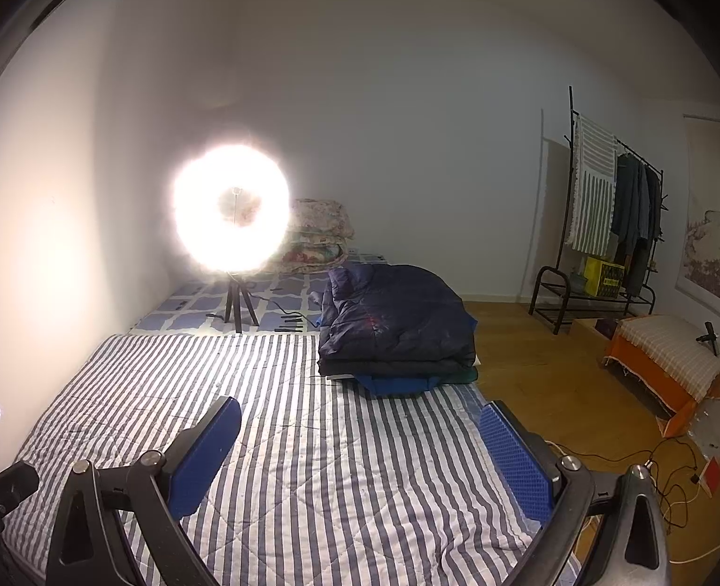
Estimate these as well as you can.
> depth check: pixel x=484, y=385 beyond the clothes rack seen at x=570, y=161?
no
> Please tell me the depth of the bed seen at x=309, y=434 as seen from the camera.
approx. 41.8cm
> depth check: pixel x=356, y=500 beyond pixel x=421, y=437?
no
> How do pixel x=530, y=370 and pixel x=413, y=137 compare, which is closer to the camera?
pixel x=530, y=370
